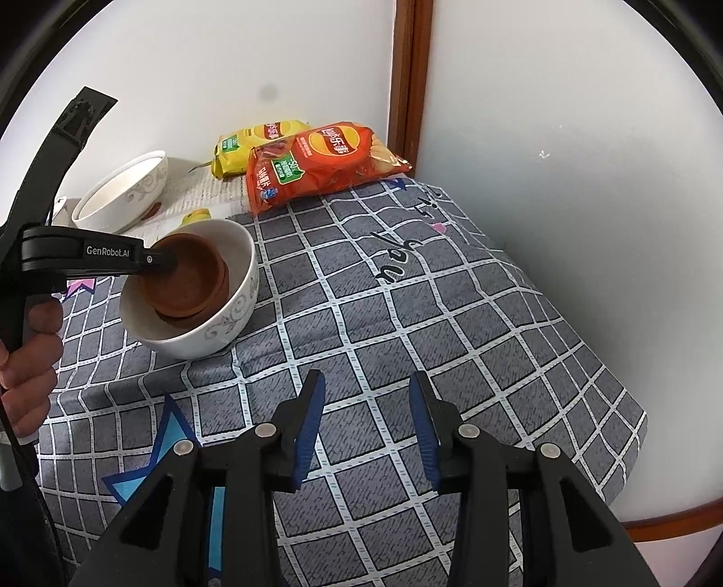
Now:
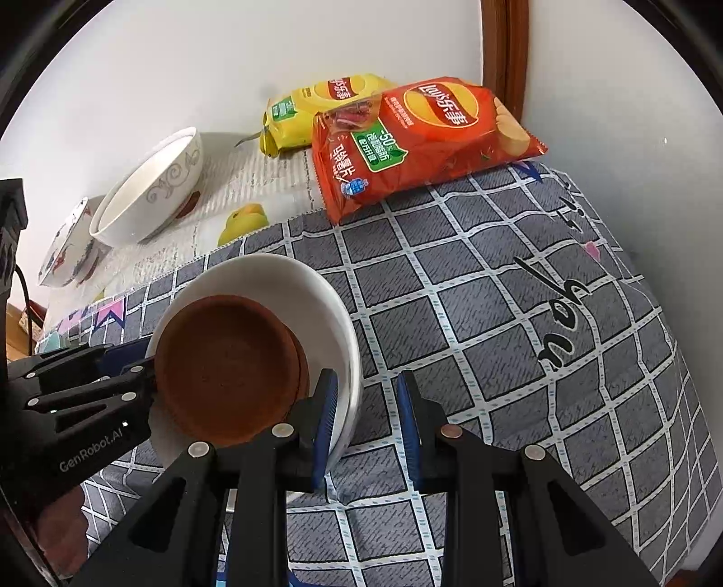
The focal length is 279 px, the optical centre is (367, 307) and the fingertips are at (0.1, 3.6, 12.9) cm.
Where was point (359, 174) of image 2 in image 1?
[272, 185]
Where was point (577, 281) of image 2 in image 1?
[414, 240]
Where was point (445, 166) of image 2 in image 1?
[330, 181]
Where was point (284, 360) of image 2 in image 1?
[216, 269]
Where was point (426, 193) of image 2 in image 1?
[318, 200]
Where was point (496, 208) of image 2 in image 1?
[365, 207]
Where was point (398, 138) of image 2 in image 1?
[300, 163]
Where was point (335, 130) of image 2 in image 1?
[261, 159]
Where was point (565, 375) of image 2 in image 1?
[398, 287]
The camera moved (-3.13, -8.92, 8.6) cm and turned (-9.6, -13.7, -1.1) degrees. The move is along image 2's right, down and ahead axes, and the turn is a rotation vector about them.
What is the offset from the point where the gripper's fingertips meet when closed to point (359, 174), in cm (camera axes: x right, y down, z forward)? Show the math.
Same point in image 1: (272, 185)
Lens distortion: too large to triangulate
Depth by eye ≈ 18.1 cm
Right of the camera ≈ -0.6 cm
Down from the camera ≈ -9.4 cm
From the fingertips = (right, down, depth) - fingertips = (-0.6, -9.4, 18.1) - (0.1, 3.6, 12.9) = (-0.7, -13.0, 5.2) cm
Between the fingers? no
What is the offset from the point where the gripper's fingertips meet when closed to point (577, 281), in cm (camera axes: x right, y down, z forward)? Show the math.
Same point in image 1: (414, 240)
Lens distortion: large, but it has little effect on this depth
Corrected for the turn = (414, 240) rotated by (9.6, 13.7, 1.1) degrees = (494, 182)
Disparity in y = 182 - 281 = -99 px
Pixels from centre = 182 - 307 = -125 px
Depth = (focal length * move down - pixels from centre * move ahead) / disparity = (279 * (-8.92) - (-125) * 8.6) / (-99) = (-2488.68 - (-1075)) / (-99) = -1413.68 / (-99) = 14.3 cm
Right of the camera ≈ 13.7 cm
Down from the camera ≈ -1.7 cm
From the fingertips = (right, down, depth) - fingertips = (13.7, -1.7, 14.3) - (0.1, 3.6, 12.9) = (13.6, -5.3, 1.4) cm
Between the fingers? no
